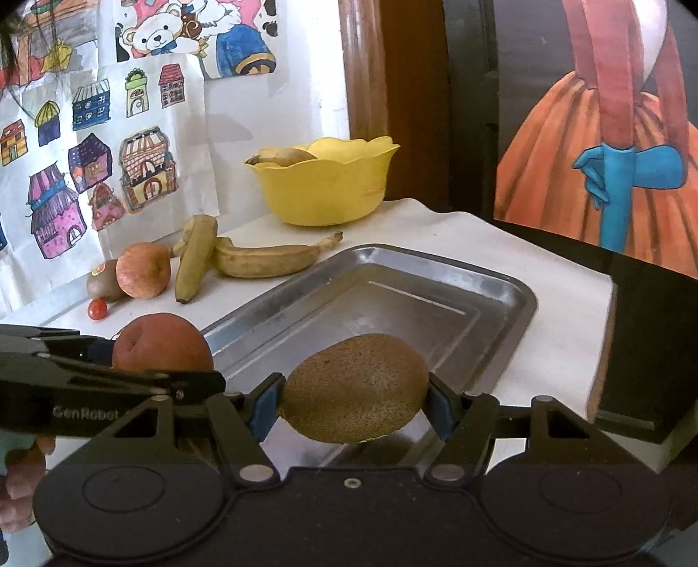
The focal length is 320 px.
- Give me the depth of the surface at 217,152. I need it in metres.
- 0.41 m
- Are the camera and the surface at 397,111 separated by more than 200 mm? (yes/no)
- Yes
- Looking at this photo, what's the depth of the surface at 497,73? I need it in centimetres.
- 47 cm
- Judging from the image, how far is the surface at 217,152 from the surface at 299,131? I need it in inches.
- 6 in
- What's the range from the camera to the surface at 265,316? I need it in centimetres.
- 28 cm
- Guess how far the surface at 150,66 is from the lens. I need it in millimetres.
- 279 mm
